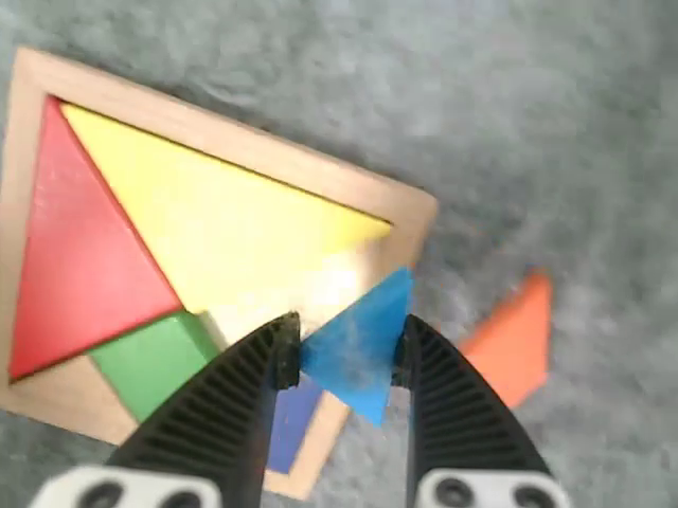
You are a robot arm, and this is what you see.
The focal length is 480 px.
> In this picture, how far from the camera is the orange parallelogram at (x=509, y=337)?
Its depth is about 15.2 centimeters.
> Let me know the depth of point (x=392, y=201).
14.0 centimeters, roughly.
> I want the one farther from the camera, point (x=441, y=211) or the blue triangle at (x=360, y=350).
Point (x=441, y=211) is farther.
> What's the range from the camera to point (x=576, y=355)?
Around 16.2 centimeters.
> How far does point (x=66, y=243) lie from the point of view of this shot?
Around 14.5 centimeters.
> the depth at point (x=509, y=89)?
Around 13.7 centimeters.
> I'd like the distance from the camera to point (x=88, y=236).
Looks like 14.4 centimeters.
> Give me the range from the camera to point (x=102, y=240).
The camera is 14.4 centimeters from point (x=102, y=240).
